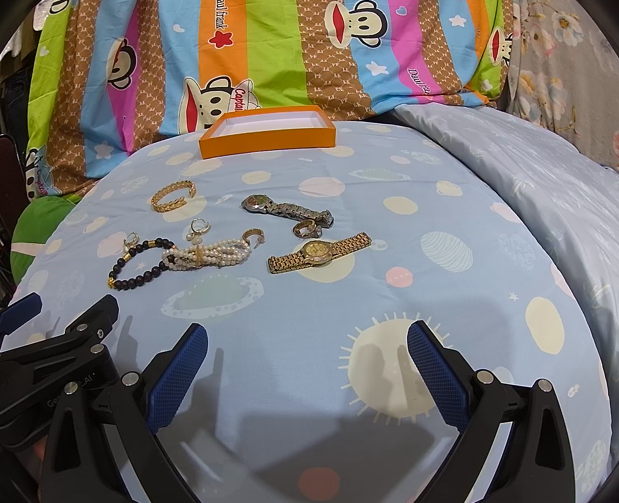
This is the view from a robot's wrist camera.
Question: closer to camera: the empty orange box at [266, 133] or the silver watch at [287, 209]?
Answer: The silver watch.

Question: If I'm looking through this camera, how far away is the gold watch at [319, 252]?
Answer: Around 0.181 m.

Question: Find the depth of the striped monkey-print pillow at [266, 47].
Answer: Around 0.491 m.

Question: Can you estimate how far the point at [299, 58] is from the empty orange box at [266, 133]?
Answer: Around 0.380 m.

